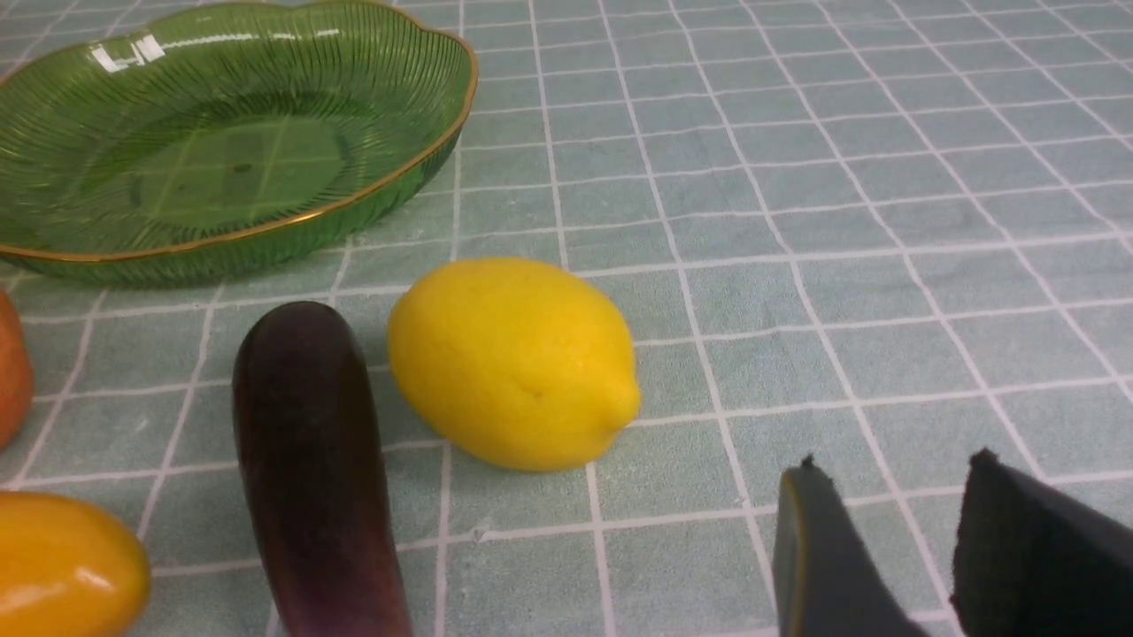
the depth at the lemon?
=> Around 232 millimeters.
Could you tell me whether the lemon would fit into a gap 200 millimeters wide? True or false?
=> True.
